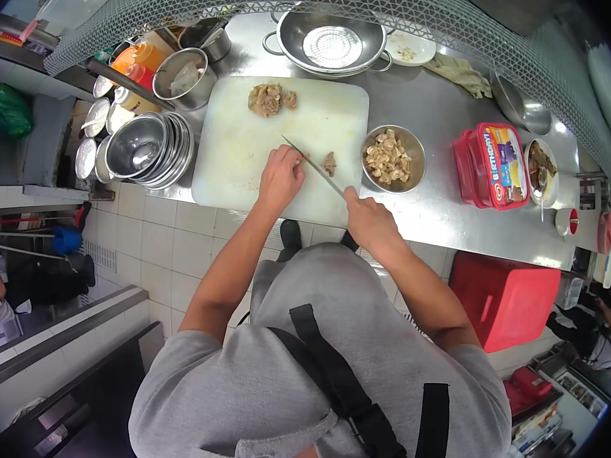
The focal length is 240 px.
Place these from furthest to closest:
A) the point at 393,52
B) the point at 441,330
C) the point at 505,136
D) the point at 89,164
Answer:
the point at 89,164
the point at 393,52
the point at 505,136
the point at 441,330

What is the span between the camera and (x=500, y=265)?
879 mm

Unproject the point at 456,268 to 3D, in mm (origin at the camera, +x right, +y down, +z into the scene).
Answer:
(983, 259, 1283)

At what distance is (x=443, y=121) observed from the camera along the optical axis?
0.51 metres

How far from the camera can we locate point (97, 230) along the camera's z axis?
146.6cm

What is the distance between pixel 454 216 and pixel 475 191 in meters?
0.10

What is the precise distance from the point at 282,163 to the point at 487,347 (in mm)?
1329

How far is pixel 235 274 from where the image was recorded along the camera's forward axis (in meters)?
0.38

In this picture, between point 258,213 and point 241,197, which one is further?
point 241,197

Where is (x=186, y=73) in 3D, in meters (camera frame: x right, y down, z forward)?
(-0.318, -0.427, 0.477)

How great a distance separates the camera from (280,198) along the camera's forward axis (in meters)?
0.43

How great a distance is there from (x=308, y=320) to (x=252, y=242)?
215mm

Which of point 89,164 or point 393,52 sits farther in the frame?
point 89,164

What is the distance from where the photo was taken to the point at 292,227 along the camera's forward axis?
135.2 cm

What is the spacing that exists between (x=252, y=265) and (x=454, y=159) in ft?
1.84

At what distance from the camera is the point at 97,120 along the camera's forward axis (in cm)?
56.1

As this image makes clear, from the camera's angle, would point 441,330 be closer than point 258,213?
Yes

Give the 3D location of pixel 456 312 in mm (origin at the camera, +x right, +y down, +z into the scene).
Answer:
(244, 133, 304)

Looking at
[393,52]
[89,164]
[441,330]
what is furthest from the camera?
[89,164]

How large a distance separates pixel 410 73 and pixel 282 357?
0.70m

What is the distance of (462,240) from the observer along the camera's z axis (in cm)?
53.2

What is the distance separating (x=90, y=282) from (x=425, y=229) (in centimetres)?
266.2

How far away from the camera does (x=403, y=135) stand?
501mm
